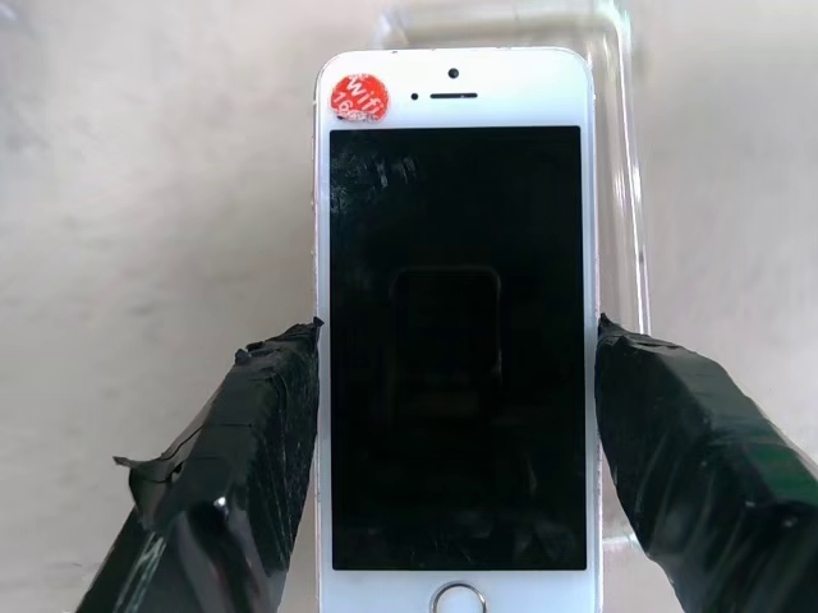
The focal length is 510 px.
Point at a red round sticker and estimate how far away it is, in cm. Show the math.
Position in the image: (359, 95)
Endpoints: (330, 97), (389, 97)
Size in the image = 389 - 330 = 59 px
Actual size ≈ 1.1 cm
Distance = focal length * actual size / size in the image = 510 * 1.1 / 59 = 9.5 cm
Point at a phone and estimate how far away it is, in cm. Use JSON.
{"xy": [455, 344], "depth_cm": 9.3}
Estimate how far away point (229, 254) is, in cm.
11.8
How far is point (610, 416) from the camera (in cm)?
8.7
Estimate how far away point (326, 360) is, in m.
0.094
